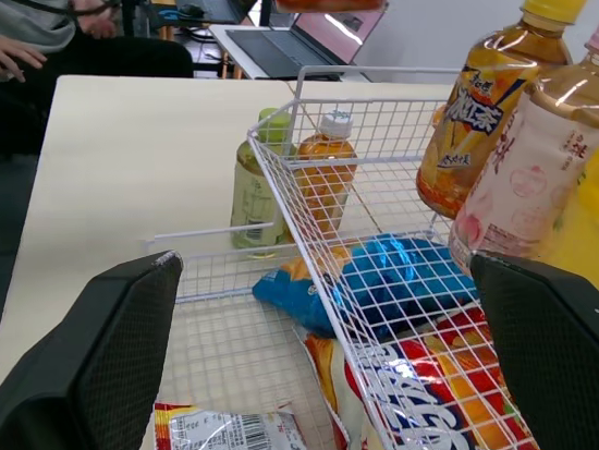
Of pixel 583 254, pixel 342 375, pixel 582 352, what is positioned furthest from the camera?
pixel 342 375

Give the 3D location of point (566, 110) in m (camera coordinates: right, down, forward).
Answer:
(0.130, -0.056, 0.206)

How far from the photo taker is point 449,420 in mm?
270

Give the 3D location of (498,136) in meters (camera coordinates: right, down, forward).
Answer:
(0.129, -0.057, 0.277)

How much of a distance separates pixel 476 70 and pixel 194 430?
296 mm

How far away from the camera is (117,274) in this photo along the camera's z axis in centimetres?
7.8

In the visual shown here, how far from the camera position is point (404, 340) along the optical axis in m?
0.31

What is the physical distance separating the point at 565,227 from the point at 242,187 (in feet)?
0.93

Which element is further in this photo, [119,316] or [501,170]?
[501,170]

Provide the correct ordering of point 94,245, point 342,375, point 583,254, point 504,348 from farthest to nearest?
point 94,245
point 342,375
point 583,254
point 504,348

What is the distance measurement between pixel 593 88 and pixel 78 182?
510 millimetres

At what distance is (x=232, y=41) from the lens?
1.26 m

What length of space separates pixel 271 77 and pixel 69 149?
2.188 ft

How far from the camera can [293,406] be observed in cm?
34.0

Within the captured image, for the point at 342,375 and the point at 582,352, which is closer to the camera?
the point at 582,352

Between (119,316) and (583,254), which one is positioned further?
(583,254)

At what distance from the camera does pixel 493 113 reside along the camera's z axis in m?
0.27

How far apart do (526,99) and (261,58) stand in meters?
1.08

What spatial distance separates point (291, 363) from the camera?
0.37 m

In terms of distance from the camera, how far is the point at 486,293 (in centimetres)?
9.7

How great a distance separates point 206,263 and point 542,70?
336 millimetres

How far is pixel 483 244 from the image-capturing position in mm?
258

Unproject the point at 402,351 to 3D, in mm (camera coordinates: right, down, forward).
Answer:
(73, 90, 304)
